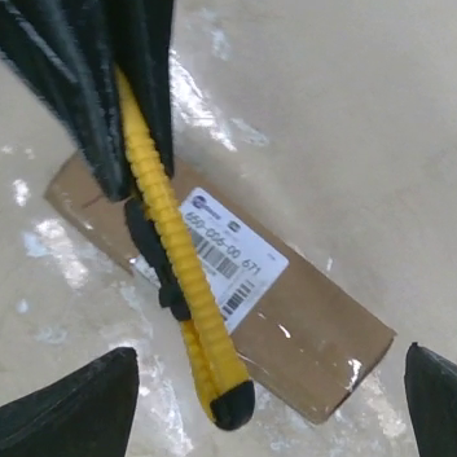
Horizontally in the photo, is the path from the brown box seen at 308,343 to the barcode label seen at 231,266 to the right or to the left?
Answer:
left
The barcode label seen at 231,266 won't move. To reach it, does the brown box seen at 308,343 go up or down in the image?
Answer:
up
